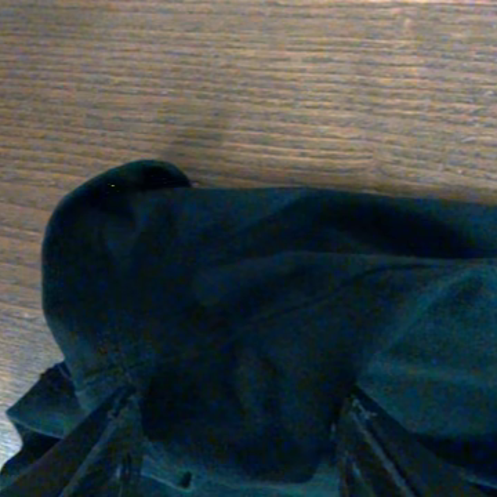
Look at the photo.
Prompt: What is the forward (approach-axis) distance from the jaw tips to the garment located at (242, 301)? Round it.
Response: 2cm

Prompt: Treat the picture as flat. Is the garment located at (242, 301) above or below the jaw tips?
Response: above

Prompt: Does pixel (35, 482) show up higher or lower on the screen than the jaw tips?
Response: lower

